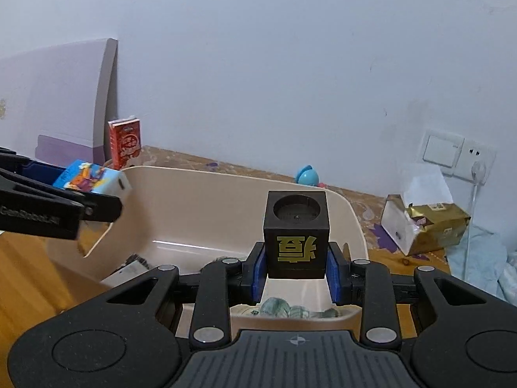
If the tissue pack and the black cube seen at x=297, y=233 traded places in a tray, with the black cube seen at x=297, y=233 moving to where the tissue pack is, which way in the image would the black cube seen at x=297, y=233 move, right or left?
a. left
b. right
a. left
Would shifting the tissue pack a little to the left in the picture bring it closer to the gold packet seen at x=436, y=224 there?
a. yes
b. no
b. no
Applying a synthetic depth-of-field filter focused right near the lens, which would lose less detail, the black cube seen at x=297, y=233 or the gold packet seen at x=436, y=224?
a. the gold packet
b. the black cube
b. the black cube
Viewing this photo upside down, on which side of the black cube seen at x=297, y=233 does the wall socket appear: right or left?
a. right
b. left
b. left
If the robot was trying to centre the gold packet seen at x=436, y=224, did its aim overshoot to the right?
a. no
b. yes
a. no
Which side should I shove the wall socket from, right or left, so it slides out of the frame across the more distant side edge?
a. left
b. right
b. right
